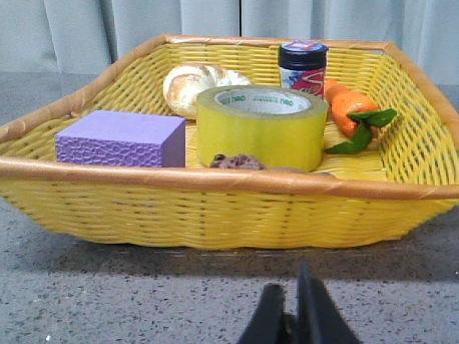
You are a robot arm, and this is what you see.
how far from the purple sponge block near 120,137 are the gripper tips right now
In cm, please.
19.9cm, roughly.
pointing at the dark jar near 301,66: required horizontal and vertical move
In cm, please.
Slide 0.9cm right and 1.1cm up.
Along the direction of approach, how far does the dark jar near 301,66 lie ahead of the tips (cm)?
It's 38.3cm.
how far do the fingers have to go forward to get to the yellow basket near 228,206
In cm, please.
14.1cm forward.
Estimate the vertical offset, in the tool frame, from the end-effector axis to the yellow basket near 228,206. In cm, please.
It's 3.1cm down.
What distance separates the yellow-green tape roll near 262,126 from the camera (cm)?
Estimated at 37.1cm.
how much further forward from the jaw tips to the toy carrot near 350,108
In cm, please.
About 36.0cm along the axis.
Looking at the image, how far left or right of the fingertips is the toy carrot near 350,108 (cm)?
Roughly 5.5cm right for the toy carrot near 350,108.
